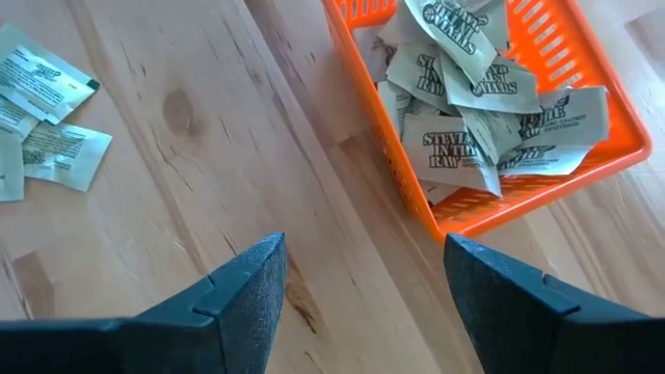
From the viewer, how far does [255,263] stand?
82 mm

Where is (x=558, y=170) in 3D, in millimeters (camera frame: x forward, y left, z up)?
(151, -99, 8)

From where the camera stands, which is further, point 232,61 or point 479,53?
point 232,61

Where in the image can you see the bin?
(540,187)

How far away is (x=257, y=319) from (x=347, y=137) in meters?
0.141

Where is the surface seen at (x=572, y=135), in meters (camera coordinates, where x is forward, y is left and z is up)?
(0.163, -0.114, 0.026)

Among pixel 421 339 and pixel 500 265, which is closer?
pixel 500 265

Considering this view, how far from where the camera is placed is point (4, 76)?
0.629 ft

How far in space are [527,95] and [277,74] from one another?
142 millimetres

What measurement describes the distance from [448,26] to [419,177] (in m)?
0.076

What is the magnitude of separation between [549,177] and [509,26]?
3.65 inches

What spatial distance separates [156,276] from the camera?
0.183 m

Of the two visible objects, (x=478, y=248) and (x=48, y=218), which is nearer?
(x=478, y=248)

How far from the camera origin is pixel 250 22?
8.30 inches

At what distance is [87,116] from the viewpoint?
0.638 feet

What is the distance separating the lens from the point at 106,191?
7.42 inches

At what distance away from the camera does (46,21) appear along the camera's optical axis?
20.2cm

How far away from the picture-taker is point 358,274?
190 millimetres
